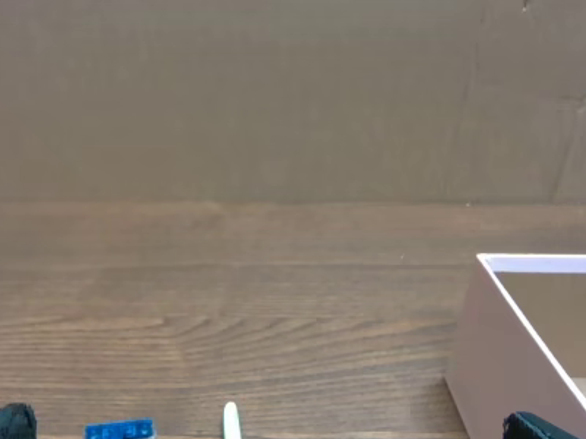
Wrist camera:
Prompt: Identify the direction, left or right, in which the blue plastic razor at <115, 433> must move to be horizontally centred in the picture.
Response: right

Prompt: What lateral direction should the gripper take to approach the green-and-white toothbrush at <232, 420>?
Response: left

